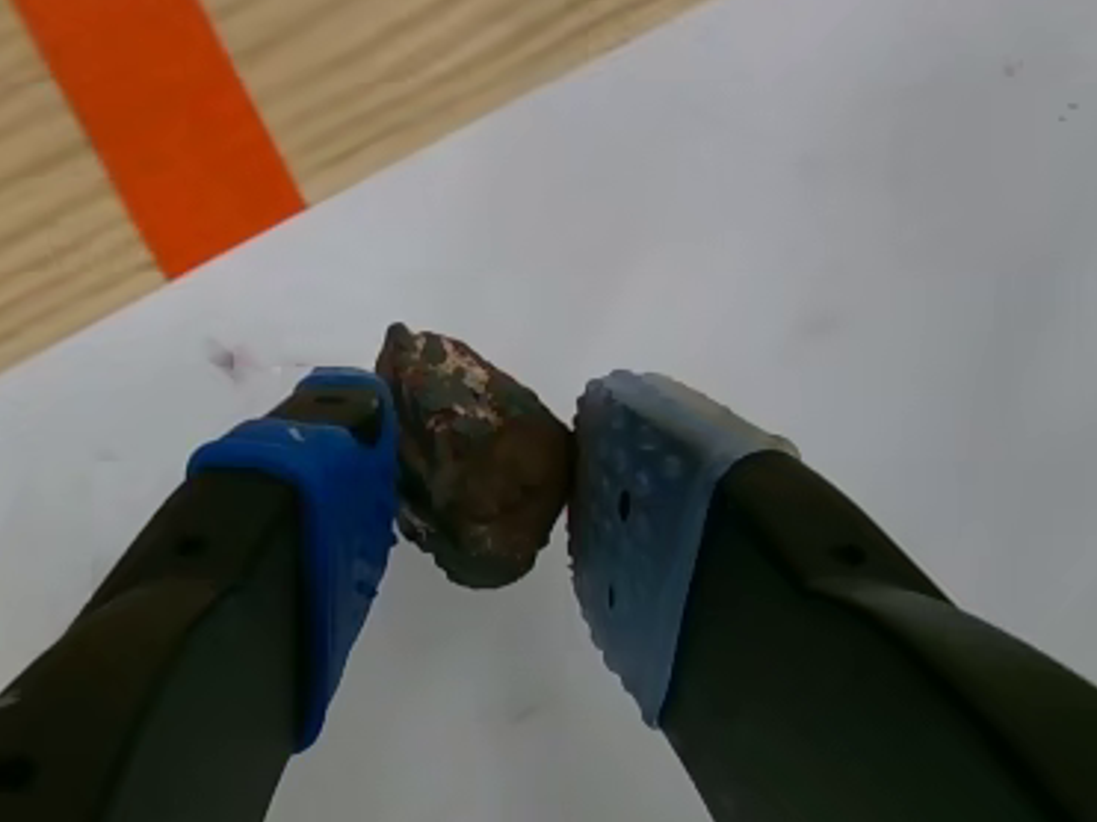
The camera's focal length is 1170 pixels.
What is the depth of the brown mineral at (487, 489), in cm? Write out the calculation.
Physical size ≈ 3.1 cm
Edge pixels: (465, 345), (502, 587)
Apparent size = √((502 - 465)² + (587 - 345)²) = 245 px
Distance = focal length × physical size / apparent size = 1170 × 3.1 / 245 = 14.8 cm
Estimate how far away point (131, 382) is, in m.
0.147
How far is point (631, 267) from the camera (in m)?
0.147
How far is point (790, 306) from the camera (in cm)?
14.9
